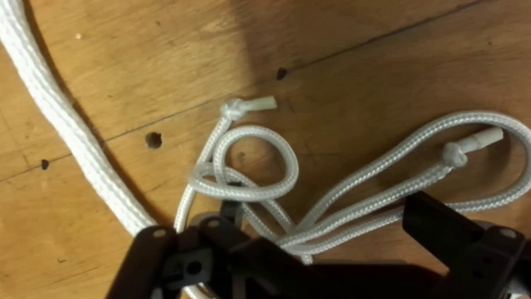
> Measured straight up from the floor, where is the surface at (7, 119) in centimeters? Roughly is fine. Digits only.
0
